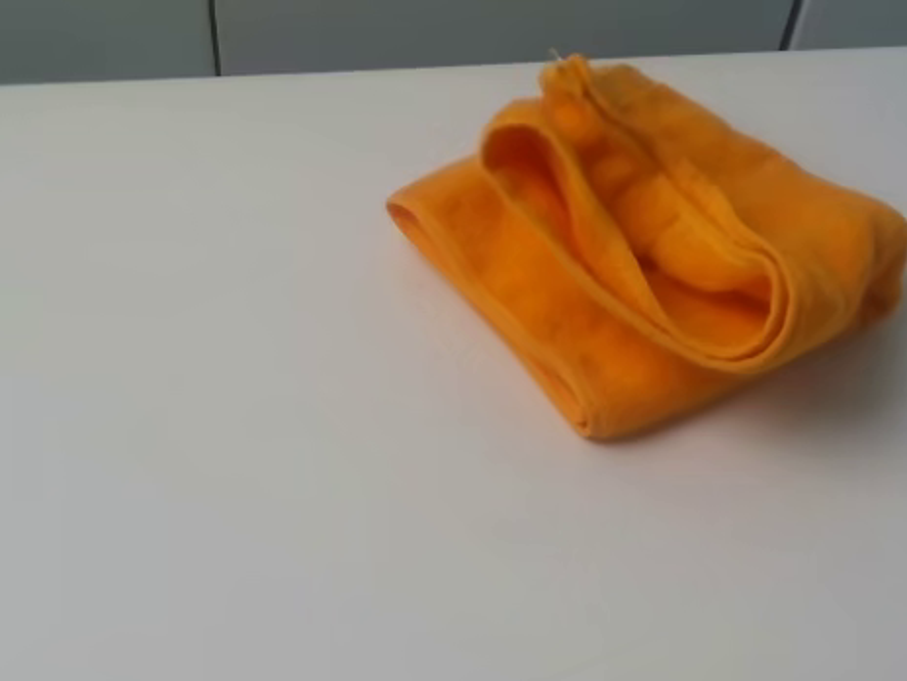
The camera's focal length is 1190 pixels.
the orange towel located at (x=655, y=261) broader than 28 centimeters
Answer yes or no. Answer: no
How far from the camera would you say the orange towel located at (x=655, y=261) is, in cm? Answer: about 50.2 centimeters
